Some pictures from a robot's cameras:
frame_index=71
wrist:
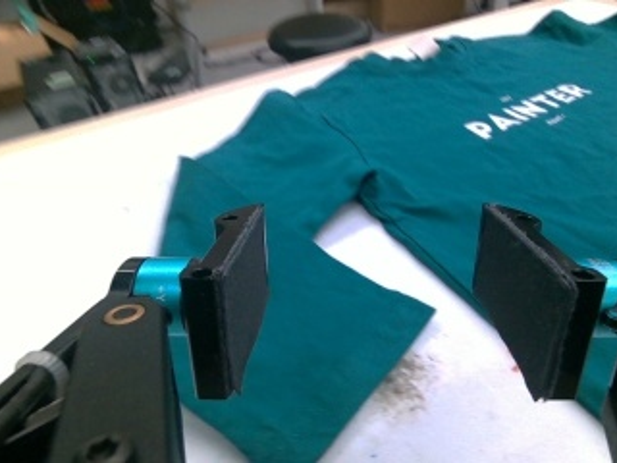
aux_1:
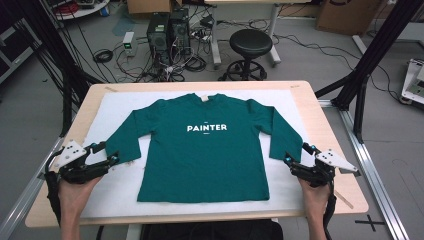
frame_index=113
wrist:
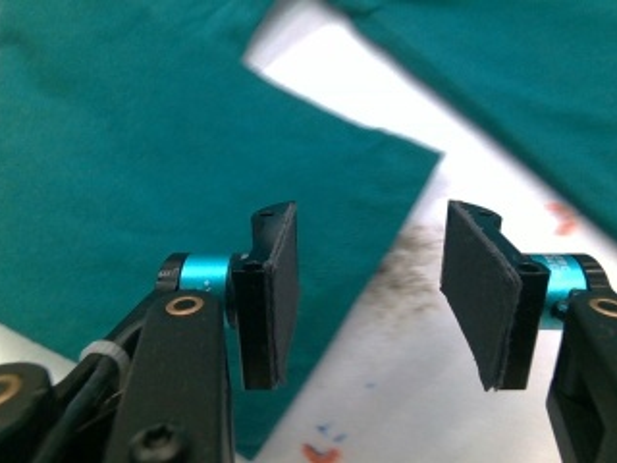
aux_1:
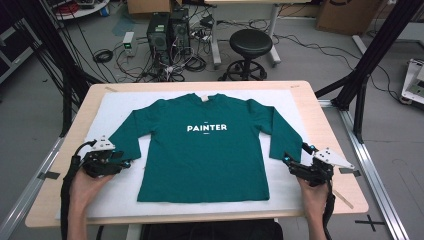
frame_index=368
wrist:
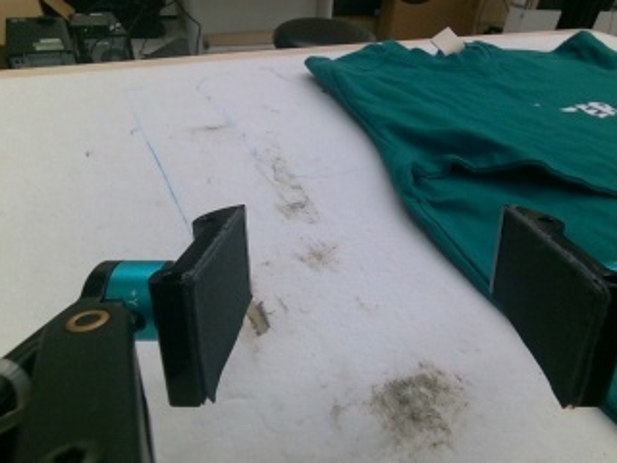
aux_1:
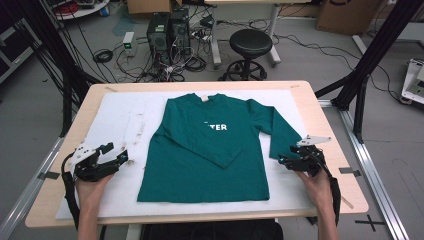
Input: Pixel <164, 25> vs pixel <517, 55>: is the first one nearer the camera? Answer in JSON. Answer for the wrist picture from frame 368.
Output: {"estimate": false}
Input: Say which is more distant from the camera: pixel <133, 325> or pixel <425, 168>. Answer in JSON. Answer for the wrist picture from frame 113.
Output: {"estimate": "pixel <425, 168>"}
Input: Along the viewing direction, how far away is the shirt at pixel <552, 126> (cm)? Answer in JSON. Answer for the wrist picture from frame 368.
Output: {"estimate_cm": 29.6}
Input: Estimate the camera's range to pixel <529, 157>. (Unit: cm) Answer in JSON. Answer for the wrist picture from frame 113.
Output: {"estimate_cm": 13.2}
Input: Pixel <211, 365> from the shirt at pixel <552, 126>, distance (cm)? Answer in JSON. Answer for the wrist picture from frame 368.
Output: {"estimate_cm": 31.1}
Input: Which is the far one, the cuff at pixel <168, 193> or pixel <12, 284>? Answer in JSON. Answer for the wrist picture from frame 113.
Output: {"estimate": "cuff at pixel <168, 193>"}
